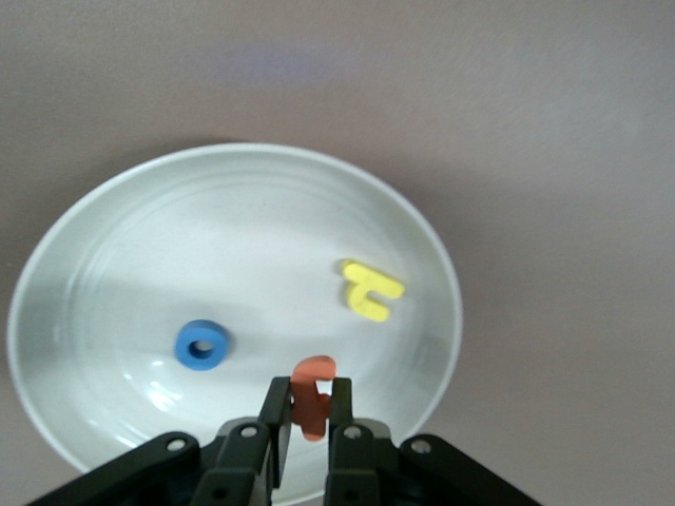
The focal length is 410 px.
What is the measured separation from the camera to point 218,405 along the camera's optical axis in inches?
8.56

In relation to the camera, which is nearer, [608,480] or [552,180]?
[552,180]

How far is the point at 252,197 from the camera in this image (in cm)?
17.7

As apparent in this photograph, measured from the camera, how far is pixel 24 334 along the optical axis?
164 mm

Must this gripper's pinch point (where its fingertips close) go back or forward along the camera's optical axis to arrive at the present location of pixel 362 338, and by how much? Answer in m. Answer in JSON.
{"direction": "forward", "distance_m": 0.055}

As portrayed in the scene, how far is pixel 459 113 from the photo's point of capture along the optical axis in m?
0.188

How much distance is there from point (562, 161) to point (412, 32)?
0.102 m

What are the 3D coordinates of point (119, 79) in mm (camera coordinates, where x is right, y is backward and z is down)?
(-86, -157, -68)

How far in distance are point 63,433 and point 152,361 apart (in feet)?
0.159

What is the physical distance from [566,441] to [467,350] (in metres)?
0.127

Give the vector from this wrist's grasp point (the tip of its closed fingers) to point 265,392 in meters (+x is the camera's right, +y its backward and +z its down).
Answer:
(-0.030, -0.057, 0.015)

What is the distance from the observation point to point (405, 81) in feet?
0.584

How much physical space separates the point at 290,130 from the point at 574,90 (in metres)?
0.137

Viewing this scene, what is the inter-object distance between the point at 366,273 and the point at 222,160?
0.085m

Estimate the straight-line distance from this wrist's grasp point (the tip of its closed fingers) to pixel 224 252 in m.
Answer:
0.077

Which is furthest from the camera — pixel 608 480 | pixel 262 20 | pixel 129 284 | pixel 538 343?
pixel 608 480

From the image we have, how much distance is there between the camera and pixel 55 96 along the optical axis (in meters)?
0.156

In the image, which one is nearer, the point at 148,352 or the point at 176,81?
the point at 176,81

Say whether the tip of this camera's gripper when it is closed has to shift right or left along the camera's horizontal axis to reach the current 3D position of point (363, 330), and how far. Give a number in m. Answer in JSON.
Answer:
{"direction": "right", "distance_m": 0.023}

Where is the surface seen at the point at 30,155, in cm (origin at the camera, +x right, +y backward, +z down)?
(-12.4, -16.2, -4.0)

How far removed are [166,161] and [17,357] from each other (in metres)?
0.103

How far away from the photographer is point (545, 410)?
27.5 cm

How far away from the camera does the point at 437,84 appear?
181mm

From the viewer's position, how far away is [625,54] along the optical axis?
191 millimetres

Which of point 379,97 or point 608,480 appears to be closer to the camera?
point 379,97

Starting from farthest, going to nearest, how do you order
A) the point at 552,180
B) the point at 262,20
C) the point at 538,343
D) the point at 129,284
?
the point at 538,343, the point at 552,180, the point at 129,284, the point at 262,20

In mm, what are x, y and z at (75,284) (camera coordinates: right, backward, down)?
(-112, -171, 12)
